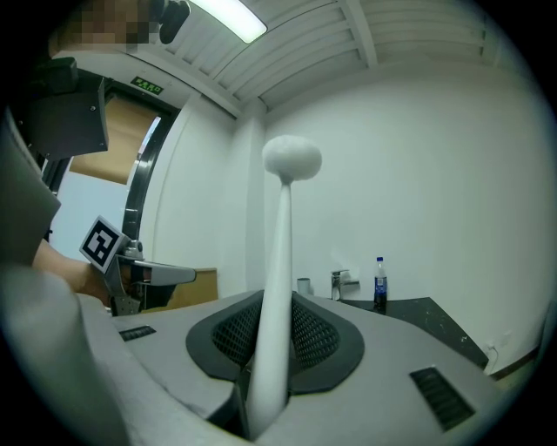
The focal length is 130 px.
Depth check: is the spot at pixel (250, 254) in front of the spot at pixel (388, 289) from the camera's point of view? No.
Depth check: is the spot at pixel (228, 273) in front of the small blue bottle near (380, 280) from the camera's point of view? No.
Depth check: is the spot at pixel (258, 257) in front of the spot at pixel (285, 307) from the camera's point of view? No.
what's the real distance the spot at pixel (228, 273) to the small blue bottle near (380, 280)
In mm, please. 1005 millimetres.
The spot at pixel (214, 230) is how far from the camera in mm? 1073 millimetres.
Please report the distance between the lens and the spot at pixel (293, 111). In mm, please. 1156 millimetres.
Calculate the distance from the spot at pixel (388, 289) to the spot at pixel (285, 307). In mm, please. 802 millimetres.
